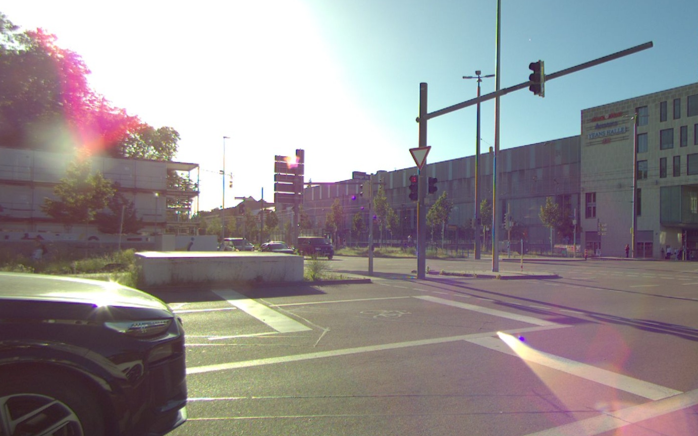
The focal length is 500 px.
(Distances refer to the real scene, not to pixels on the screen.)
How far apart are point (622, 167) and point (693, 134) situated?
9.43 metres

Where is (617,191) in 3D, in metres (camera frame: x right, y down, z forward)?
(37.20, -3.54, 65.78)

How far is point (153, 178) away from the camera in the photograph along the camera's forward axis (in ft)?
156

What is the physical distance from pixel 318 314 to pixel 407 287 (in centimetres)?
420

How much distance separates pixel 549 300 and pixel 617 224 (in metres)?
64.1

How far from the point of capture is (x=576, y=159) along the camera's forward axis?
72.0 metres

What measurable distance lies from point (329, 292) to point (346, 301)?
126cm

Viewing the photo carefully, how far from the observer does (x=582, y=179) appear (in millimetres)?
70513

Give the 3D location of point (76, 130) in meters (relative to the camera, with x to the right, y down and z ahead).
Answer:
(-26.97, -8.25, 52.69)

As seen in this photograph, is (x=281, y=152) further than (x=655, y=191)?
No

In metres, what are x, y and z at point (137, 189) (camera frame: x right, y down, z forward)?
(-18.92, -2.41, 46.93)

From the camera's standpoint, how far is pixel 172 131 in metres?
69.7

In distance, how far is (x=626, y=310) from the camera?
9.17 m

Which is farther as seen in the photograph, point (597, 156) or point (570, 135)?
point (570, 135)

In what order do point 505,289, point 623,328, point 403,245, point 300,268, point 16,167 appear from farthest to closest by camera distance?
1. point 403,245
2. point 16,167
3. point 300,268
4. point 505,289
5. point 623,328

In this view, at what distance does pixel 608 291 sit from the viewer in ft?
39.9

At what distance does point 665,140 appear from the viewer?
60989 millimetres

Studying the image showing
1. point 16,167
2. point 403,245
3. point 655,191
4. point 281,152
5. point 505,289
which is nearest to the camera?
point 505,289

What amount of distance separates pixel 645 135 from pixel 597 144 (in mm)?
6940

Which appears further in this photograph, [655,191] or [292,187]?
[655,191]

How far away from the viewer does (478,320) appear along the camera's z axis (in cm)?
805

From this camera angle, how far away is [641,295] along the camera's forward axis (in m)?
11.5

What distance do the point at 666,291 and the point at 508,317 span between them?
6.92 meters
